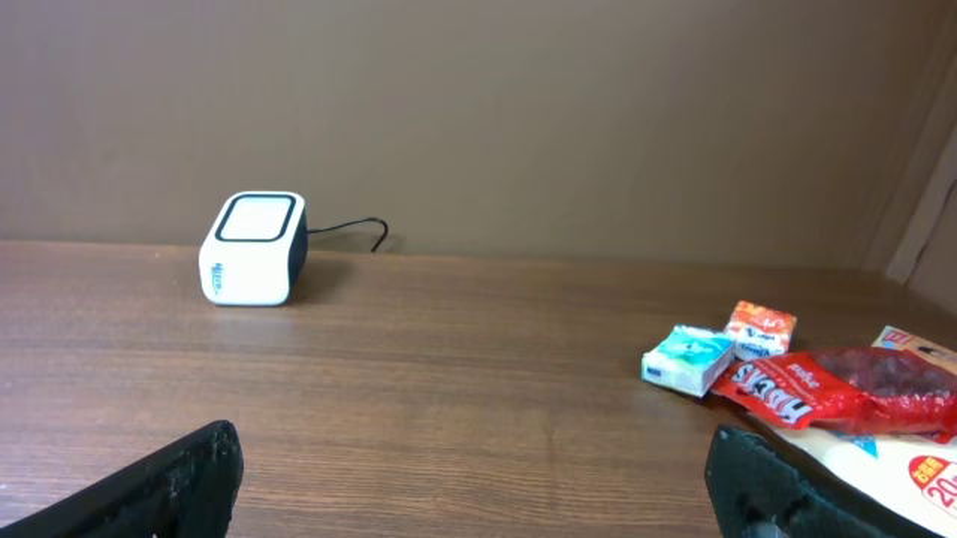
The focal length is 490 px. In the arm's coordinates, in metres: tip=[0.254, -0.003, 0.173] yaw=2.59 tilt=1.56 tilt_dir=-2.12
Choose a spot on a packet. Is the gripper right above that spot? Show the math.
Packet: pixel (758, 328)
Spot straight below the gripper: below the image
Offset right in the image ~ 0.271 m
Offset up in the image ~ 0.318 m
Image right, in the arm's axes = (cos(yaw), sin(yaw)) = (cos(2.59), sin(2.59)) = (-0.852, 0.524)
Image up, in the arm's axes = (-sin(yaw), cos(yaw)) = (-0.524, -0.852)
Move = offset right * image right + offset up * image up = 0.271 * (-0.852, 0.524) + 0.318 * (-0.524, -0.852) = (-0.398, -0.129) m
Goal = tip + move = (0.254, -0.003) + (-0.398, -0.129) = (-0.144, -0.132) m
Length of the move = sqrt((-0.398)**2 + (-0.129)**2) = 0.418 m
Lined up (within 0.02 m)? 0.418 >= 0.02, so no
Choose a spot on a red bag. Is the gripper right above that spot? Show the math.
Red bag: pixel (869, 389)
Spot straight below the gripper: below the image
Offset right in the image ~ 0.268 m
Offset up in the image ~ 0.188 m
Image right, in the arm's axes = (cos(yaw), sin(yaw)) = (cos(2.59), sin(2.59)) = (-0.852, 0.524)
Image up, in the arm's axes = (-sin(yaw), cos(yaw)) = (-0.524, -0.852)
Move = offset right * image right + offset up * image up = 0.268 * (-0.852, 0.524) + 0.188 * (-0.524, -0.852) = (-0.327, -0.020) m
Goal = tip + move = (0.254, -0.003) + (-0.327, -0.020) = (-0.073, -0.023) m
Length of the move = sqrt((-0.327)**2 + (-0.020)**2) = 0.328 m
Lined up (within 0.02 m)? 0.328 >= 0.02, so no
